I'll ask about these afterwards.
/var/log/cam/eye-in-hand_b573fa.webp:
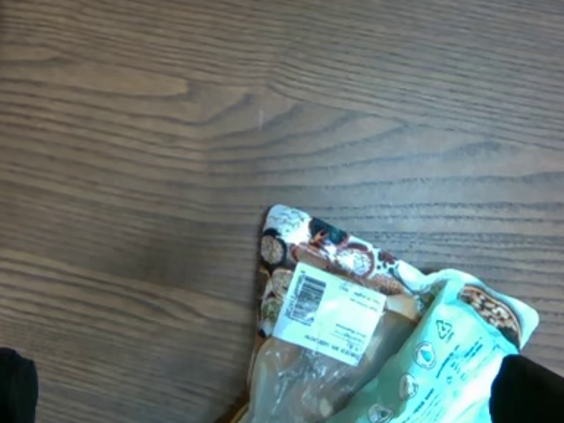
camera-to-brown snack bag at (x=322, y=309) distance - 24.4 cm
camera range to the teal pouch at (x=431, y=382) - 23.0 cm
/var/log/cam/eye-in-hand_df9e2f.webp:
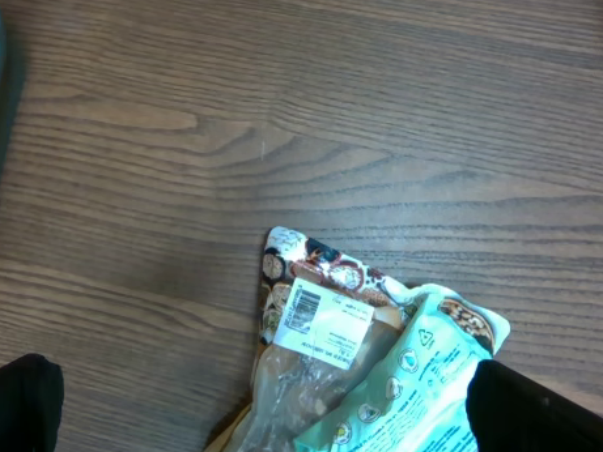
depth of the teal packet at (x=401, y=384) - 23.0 cm
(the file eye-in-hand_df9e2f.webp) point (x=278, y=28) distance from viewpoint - 29.0 cm
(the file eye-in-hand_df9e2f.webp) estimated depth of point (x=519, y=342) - 28.1 cm
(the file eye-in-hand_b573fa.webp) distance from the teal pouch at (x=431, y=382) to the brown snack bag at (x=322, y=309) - 6.1 cm
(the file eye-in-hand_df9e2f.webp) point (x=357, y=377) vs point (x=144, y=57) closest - point (x=357, y=377)
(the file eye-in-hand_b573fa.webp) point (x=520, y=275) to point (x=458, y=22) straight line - 15.2 cm
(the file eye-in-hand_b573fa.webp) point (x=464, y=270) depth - 27.8 cm
